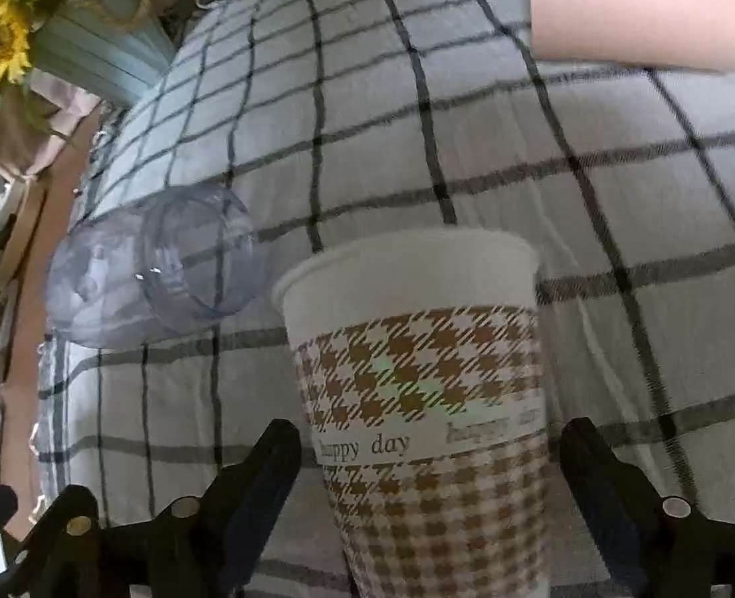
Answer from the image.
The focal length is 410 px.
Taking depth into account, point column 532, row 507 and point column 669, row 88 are 0.19 m apart.
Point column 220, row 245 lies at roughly 0.17 m from the camera.
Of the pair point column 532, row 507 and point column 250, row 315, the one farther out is point column 250, row 315.
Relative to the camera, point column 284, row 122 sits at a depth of 0.22 m.
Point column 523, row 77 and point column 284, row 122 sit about 0.13 m from each other.
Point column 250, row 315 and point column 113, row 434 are 0.13 m apart.
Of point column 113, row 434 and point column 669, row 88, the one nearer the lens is point column 669, row 88.
